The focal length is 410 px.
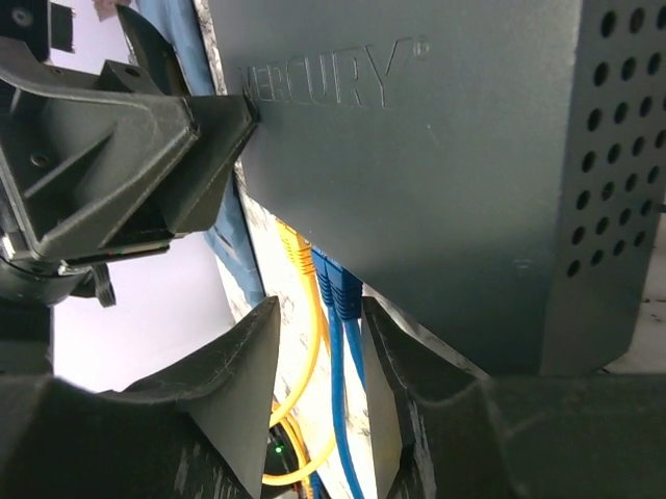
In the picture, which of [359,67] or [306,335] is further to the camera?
[306,335]

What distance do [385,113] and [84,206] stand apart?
0.122 meters

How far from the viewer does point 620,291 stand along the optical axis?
0.213 feet

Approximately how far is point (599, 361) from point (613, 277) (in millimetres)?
18

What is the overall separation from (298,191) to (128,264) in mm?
573

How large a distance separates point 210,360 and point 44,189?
114 mm

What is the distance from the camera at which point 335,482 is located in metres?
0.341

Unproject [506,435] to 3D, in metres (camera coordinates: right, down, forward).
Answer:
(0.014, 0.015, 0.032)

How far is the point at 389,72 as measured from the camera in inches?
2.95

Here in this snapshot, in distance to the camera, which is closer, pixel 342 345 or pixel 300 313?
pixel 342 345

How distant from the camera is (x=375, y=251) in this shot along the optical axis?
0.104m

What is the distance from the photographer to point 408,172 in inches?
3.15

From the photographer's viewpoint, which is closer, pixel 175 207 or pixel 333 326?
pixel 333 326

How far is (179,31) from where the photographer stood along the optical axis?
1.019 feet

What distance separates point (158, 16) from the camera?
376 millimetres

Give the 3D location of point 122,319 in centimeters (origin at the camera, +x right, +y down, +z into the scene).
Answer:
(-34.0, 10.8, 64.6)

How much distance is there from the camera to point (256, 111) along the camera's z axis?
15.0cm
